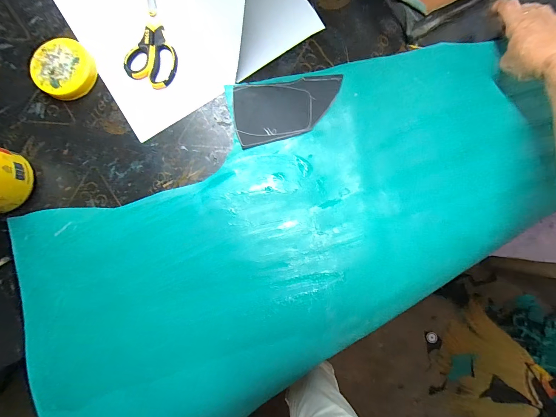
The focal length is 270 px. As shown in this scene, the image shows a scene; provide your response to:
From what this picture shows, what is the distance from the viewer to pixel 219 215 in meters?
0.39

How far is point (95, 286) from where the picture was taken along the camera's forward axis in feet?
1.40

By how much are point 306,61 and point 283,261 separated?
1.022ft

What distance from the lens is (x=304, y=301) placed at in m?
0.38

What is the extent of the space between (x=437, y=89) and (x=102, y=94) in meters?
0.52

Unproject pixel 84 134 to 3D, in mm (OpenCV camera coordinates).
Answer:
(-299, -114, 418)

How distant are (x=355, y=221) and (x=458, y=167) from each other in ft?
0.56

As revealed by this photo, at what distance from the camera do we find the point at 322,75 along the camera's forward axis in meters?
0.42

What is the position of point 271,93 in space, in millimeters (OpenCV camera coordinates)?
(-10, -177, 418)

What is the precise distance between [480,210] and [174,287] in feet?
1.51

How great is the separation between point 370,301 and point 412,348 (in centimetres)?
92.6

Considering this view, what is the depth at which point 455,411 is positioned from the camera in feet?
3.35

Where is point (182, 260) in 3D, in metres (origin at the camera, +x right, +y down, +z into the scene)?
(-0.142, 0.077, 0.405)

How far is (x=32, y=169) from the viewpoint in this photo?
16.08 inches

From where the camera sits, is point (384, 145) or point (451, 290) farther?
point (451, 290)

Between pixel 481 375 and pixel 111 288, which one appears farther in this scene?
pixel 481 375

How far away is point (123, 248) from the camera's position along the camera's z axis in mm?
421

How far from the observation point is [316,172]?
0.41 metres

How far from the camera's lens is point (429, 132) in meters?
0.41

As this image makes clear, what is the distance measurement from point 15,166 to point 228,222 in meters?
0.30

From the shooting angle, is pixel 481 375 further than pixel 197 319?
Yes
